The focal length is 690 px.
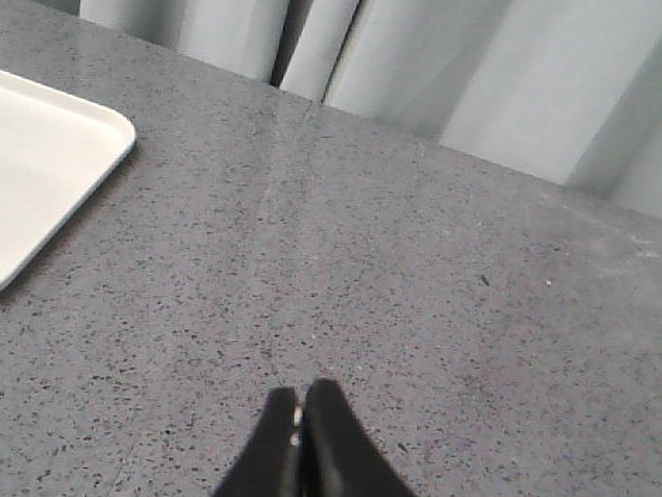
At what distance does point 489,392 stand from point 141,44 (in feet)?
1.436

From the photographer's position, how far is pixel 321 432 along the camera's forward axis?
3.73 inches

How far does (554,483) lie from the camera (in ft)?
1.192

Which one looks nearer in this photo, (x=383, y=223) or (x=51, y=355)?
(x=51, y=355)

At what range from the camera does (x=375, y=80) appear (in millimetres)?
630

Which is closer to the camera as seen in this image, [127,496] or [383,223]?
[127,496]

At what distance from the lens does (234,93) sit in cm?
60.5

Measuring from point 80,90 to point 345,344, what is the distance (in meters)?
0.301

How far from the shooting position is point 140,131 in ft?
1.677

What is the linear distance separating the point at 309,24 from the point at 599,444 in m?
0.410

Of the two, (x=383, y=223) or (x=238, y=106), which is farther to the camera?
(x=238, y=106)

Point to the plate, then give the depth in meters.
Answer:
(9,196), 0.408 meters

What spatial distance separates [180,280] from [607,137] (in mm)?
426

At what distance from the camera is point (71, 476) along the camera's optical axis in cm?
28.6

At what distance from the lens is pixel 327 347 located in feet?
1.286

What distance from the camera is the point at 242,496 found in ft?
0.262

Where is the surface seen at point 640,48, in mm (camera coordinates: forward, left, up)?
(583, -251, 163)

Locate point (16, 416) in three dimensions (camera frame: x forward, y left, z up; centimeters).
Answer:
(30.0, 13.8, -7.3)
